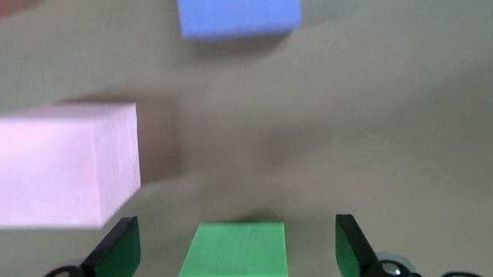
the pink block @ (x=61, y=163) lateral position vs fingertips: 0.09 m to the left
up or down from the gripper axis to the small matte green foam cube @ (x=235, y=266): down
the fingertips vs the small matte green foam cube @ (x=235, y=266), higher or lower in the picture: higher
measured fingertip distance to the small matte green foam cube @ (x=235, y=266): 0.05 m
